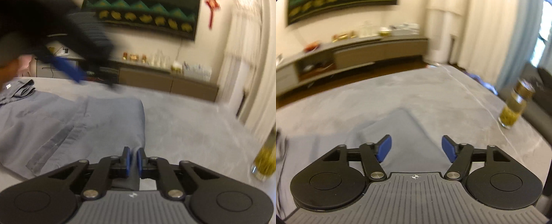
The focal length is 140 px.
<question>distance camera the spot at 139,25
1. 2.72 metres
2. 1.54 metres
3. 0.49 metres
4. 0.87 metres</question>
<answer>2</answer>
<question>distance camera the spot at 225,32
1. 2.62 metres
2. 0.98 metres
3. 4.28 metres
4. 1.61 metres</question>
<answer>4</answer>
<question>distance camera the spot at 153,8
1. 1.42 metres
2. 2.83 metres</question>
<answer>1</answer>
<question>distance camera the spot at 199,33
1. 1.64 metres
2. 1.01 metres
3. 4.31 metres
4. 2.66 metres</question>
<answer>1</answer>
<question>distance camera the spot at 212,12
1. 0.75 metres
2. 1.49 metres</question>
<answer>2</answer>
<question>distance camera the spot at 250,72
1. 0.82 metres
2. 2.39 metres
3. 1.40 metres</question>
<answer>3</answer>
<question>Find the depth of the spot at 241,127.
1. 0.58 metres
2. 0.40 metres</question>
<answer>2</answer>
